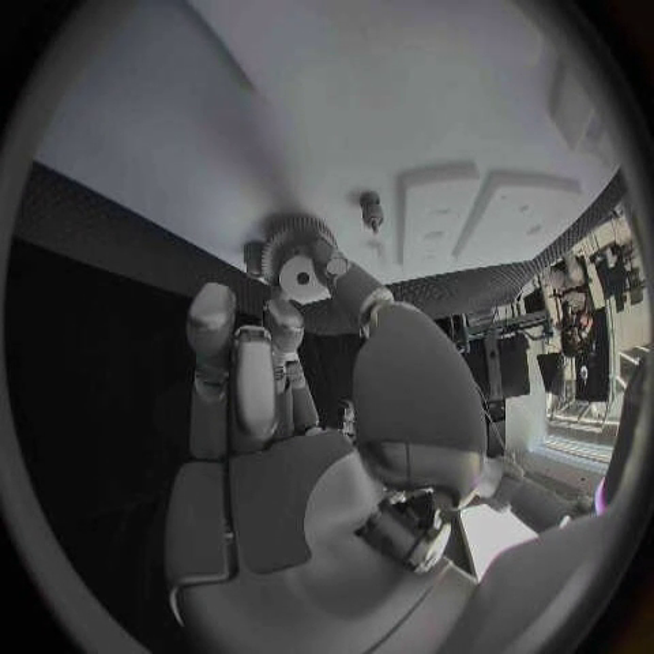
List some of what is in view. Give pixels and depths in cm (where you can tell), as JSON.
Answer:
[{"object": "small peg", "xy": [369, 207], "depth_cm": 10.3}, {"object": "gear", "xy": [300, 266]}, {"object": "board", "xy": [342, 123], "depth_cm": 6.3}]

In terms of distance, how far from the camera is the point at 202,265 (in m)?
0.165

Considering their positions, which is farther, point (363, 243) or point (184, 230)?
point (363, 243)

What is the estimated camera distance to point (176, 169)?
6.6cm

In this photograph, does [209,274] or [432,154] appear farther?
[209,274]

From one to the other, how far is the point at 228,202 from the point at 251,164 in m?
0.031

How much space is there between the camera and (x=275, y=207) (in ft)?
0.365

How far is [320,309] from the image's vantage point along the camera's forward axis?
1.186ft

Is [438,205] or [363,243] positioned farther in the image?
[363,243]

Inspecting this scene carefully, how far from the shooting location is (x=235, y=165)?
3.02 inches

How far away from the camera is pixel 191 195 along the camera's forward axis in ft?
0.280

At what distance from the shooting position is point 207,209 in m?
0.099

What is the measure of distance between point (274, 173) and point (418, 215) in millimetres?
99

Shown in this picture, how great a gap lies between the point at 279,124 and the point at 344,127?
0.096 ft

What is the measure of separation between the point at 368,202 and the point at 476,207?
8.7 centimetres

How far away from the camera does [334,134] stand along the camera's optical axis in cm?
6.8

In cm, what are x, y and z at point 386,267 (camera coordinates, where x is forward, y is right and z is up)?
(20.5, 7.6, 5.6)

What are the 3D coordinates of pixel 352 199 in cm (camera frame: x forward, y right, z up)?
(11.0, 2.0, 6.8)
